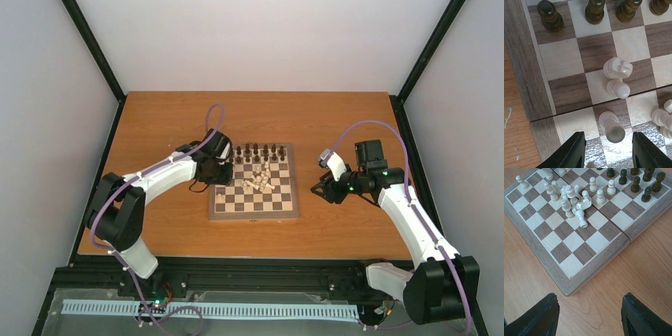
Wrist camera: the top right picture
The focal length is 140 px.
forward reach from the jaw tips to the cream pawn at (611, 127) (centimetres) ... 0.6
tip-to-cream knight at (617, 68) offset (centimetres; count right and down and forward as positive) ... [+0.5, -4.5, +1.5]
